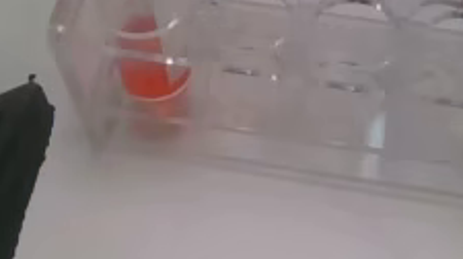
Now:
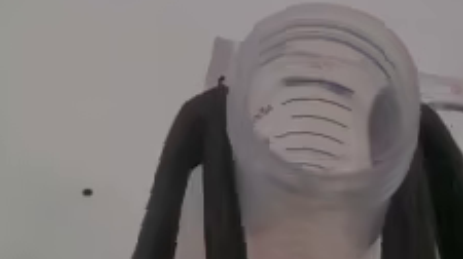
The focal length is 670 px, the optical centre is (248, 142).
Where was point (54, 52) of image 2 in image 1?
out of view
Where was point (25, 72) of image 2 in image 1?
out of view
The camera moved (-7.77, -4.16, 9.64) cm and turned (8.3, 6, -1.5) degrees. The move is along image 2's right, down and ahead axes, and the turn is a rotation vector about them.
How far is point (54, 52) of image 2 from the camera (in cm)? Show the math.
In image 1: out of view, so can't triangulate
Depth by eye: about 24.4 cm
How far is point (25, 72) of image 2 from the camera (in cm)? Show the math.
In image 1: out of view, so can't triangulate
Depth by eye: about 23.8 cm
